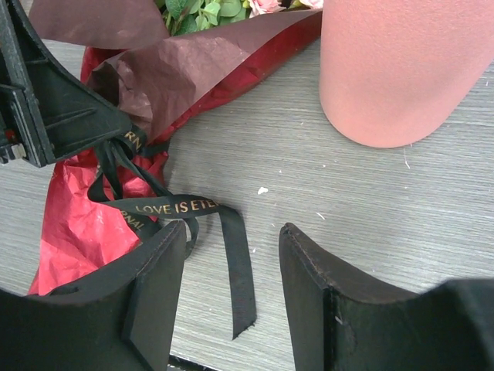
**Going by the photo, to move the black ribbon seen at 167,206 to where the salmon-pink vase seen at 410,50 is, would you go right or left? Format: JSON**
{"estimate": "right"}

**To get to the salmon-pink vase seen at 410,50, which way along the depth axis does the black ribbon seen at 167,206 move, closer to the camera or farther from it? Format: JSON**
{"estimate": "closer"}

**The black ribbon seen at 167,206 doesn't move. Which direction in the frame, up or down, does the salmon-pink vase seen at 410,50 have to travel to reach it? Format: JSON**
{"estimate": "down"}

